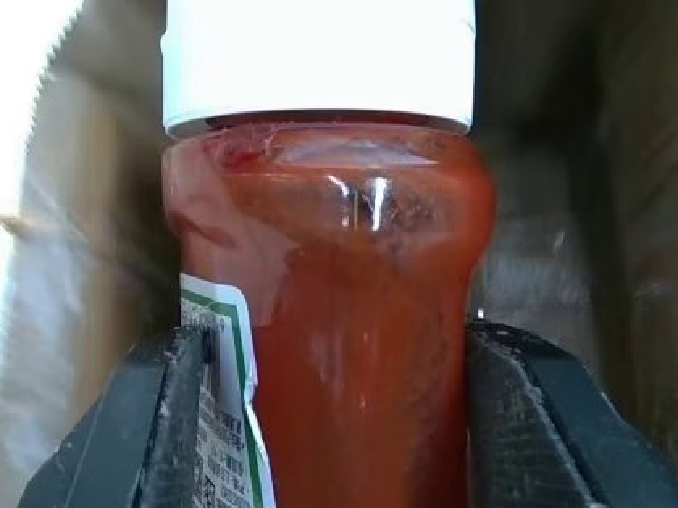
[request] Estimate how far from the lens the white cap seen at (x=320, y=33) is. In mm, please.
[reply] Around 82 millimetres
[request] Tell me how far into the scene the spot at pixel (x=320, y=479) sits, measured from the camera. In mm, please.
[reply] Around 82 millimetres
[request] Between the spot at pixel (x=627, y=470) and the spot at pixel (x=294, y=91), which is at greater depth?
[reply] The spot at pixel (x=294, y=91)
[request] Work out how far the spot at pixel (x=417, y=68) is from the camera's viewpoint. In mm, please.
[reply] Around 85 millimetres
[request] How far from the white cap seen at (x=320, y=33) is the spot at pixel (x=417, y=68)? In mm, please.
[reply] Around 13 millimetres
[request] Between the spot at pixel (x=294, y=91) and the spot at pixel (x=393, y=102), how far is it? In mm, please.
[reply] Around 13 millimetres
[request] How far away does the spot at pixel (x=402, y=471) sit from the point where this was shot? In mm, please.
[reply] Around 82 millimetres
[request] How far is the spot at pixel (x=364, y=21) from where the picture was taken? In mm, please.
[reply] Around 82 millimetres
